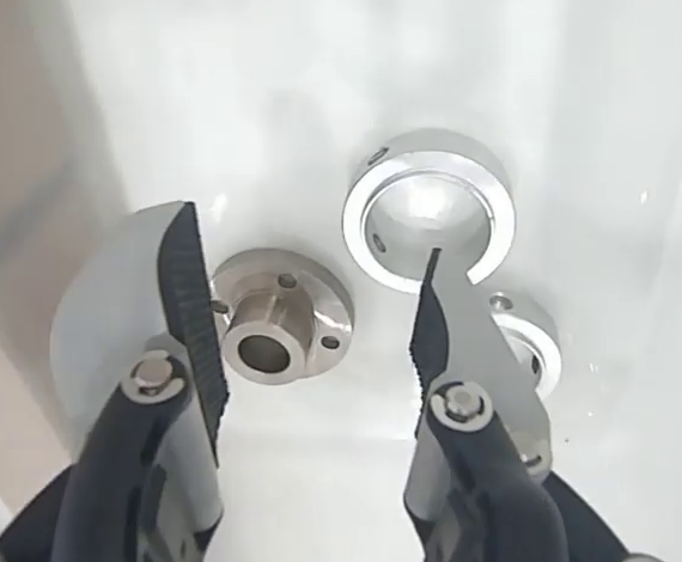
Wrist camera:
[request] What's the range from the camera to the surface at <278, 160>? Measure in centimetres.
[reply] 17.4
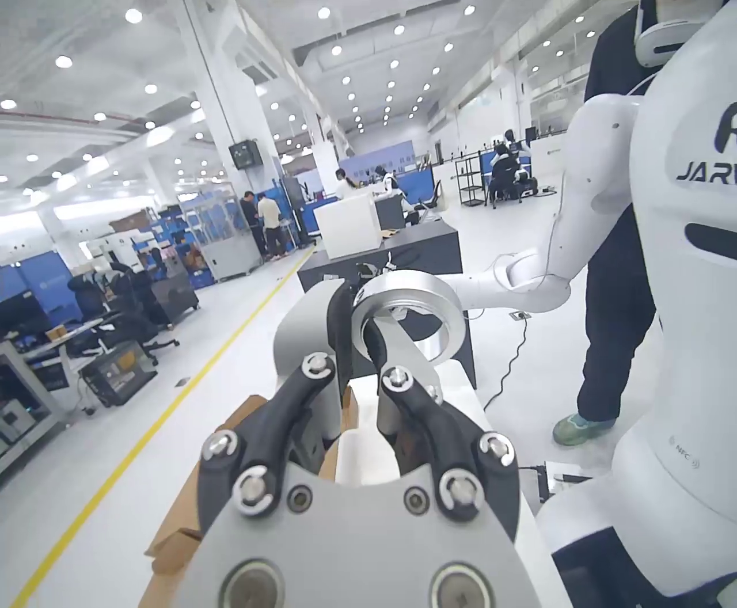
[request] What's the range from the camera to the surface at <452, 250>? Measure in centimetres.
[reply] 119.2
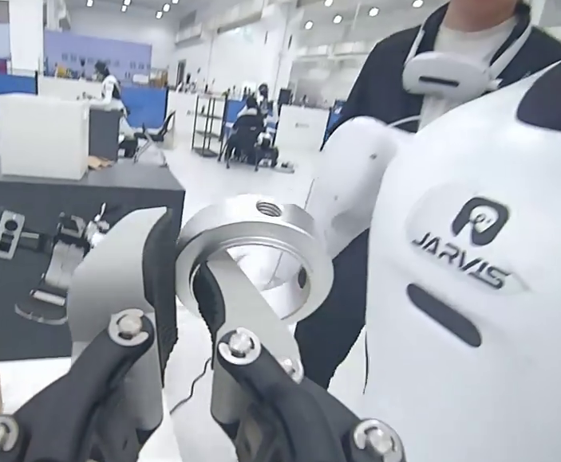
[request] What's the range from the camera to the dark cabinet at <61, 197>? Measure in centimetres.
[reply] 108.2
